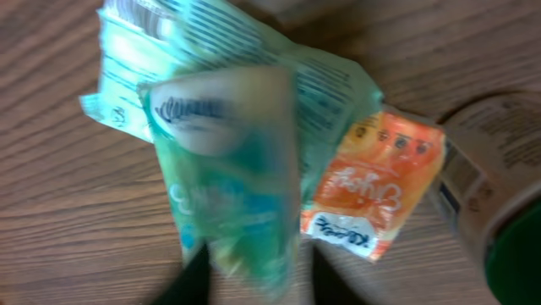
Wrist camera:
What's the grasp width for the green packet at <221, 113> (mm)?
44
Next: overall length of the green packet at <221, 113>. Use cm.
6.7
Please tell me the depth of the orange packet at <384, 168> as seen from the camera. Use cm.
11.7
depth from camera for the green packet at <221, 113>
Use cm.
8.2
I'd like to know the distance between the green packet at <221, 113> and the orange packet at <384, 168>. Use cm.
7.5
